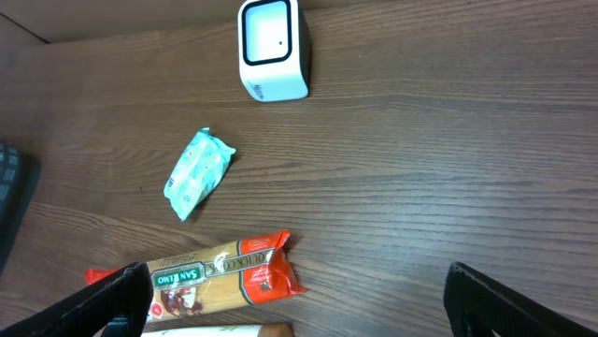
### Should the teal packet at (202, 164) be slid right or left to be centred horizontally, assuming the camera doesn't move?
right

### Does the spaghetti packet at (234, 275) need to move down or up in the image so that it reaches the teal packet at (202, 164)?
up

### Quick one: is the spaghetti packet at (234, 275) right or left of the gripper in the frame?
left

